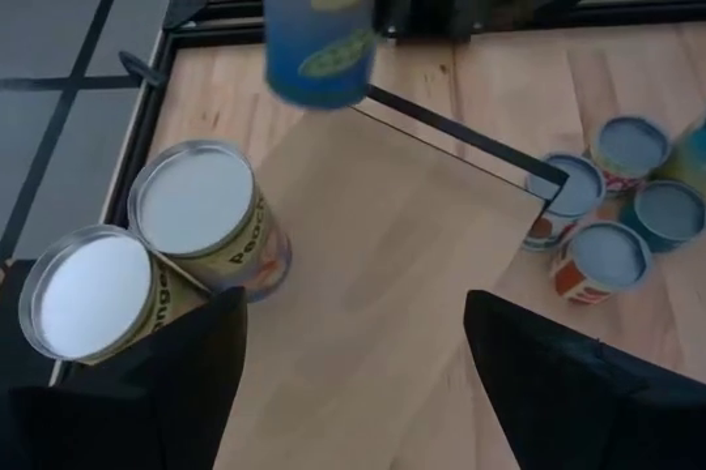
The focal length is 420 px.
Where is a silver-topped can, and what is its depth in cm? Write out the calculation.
Position in the image: (628, 150)
Opposite edges: (604, 126), (646, 175)
Size in pixels = sqrt((646 - 604)^2 + (175 - 126)^2) = 65 px
Actual size ≈ 6.3 cm
Depth = focal length * actual size / size in pixels = 420 * 6.3 / 65 = 40.7 cm
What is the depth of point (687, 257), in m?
0.409
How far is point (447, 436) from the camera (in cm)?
37.3
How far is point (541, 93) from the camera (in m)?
0.507
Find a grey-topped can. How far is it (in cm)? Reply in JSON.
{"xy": [666, 213], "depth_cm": 40.1}
